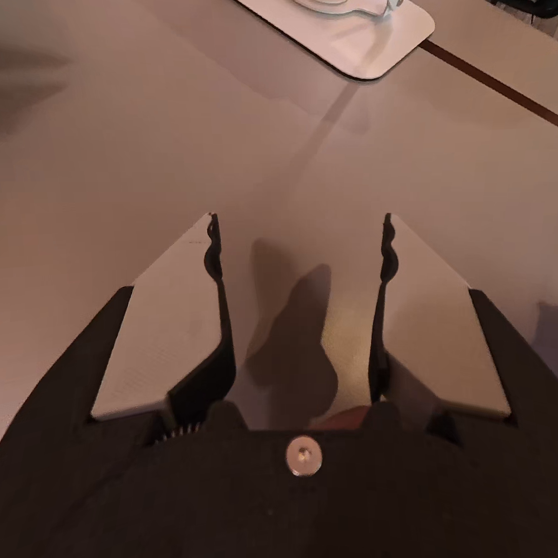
### Say how far the point at (x=196, y=190) is from the point at (x=284, y=191). Report lengths in meters. Number only.
0.056

### Along the viewing direction, how far away is the point at (x=445, y=296) (meters)? Number only.
0.085

### Along the viewing direction, how far away is the point at (x=298, y=228) (meters)? Number only.
0.193

### distance camera the point at (x=379, y=370)
Report lengths in meters. Number only.
0.075

### The point at (x=379, y=370) to the point at (x=289, y=240), how far (meters)? Number only.
0.124

